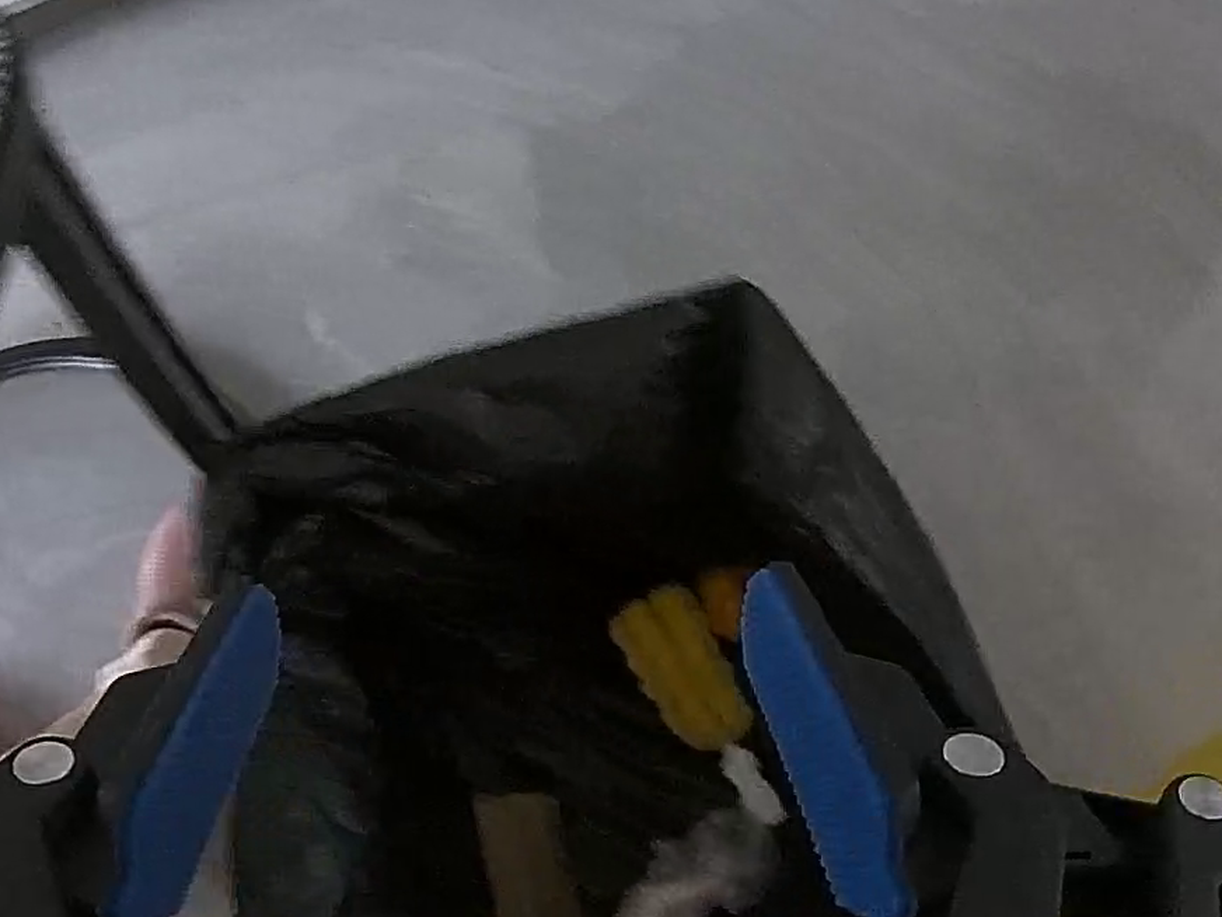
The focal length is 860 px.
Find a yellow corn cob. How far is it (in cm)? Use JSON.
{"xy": [680, 668], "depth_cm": 49.6}
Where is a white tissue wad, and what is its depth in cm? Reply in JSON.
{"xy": [694, 885], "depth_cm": 41.6}
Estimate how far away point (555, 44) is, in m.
1.03
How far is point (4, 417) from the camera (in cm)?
83.2
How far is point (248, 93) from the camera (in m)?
1.10
